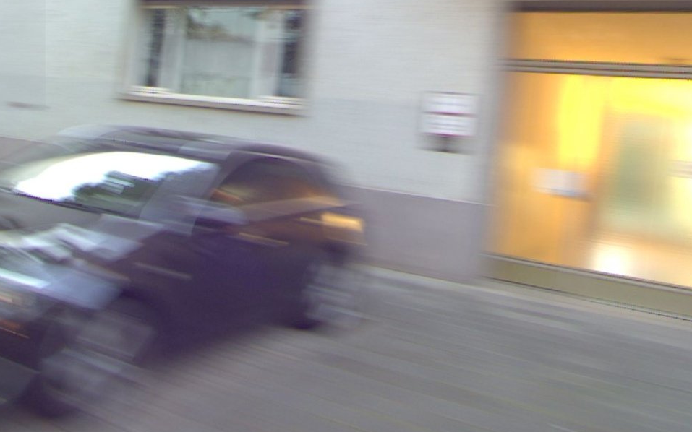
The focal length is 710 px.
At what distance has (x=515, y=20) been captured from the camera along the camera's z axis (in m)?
8.35

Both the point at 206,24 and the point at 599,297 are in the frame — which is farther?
the point at 206,24

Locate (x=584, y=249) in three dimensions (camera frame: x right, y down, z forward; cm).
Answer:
(253, 33, 814)

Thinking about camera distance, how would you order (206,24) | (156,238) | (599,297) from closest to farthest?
(156,238), (599,297), (206,24)

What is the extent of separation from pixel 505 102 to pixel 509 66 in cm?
40

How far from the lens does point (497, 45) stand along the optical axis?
320 inches

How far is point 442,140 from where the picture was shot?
8393 mm

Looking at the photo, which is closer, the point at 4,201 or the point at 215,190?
the point at 4,201

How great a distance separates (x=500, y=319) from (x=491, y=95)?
8.54 ft

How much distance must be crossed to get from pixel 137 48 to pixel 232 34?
1.50 metres

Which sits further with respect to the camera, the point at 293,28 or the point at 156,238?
the point at 293,28

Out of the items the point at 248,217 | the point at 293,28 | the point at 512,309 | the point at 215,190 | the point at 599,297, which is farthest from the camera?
the point at 293,28

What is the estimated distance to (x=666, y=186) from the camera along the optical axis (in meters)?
7.86

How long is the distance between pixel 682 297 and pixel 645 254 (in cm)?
51

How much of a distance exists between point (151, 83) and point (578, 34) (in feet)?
23.3

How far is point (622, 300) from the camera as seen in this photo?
26.4 ft

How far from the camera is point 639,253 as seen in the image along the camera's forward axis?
791 centimetres

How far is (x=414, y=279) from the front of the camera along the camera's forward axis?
27.0 ft

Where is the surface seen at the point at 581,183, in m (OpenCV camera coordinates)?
(2.51, -0.36, 8.10)

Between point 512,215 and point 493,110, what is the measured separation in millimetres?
2522

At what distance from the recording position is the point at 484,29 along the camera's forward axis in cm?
814

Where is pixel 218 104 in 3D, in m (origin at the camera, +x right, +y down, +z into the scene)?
(-1.74, -1.46, 9.55)

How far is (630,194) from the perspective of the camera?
7.99 metres
